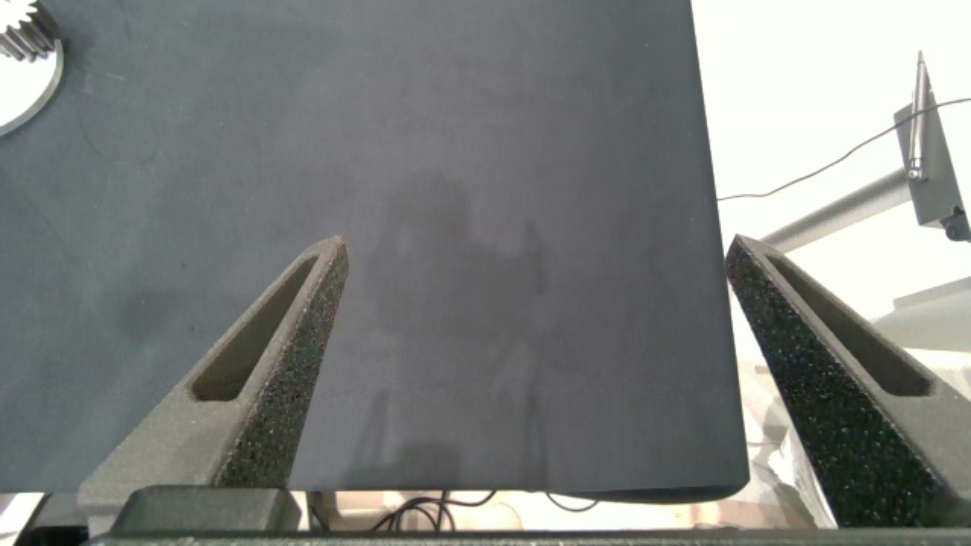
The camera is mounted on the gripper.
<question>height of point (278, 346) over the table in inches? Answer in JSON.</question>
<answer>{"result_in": 10.1}</answer>
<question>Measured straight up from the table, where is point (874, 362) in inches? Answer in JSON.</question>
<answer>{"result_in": 10.9}</answer>
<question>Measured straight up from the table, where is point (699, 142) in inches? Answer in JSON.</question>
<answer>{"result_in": 0.0}</answer>
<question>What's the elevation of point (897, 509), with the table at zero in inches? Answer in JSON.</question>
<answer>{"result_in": 11.2}</answer>
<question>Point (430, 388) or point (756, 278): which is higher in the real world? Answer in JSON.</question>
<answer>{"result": "point (756, 278)"}</answer>
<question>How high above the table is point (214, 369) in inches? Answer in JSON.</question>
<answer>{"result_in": 10.2}</answer>
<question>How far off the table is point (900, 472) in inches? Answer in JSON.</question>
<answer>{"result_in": 11.3}</answer>
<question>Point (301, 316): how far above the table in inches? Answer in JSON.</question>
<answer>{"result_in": 9.9}</answer>
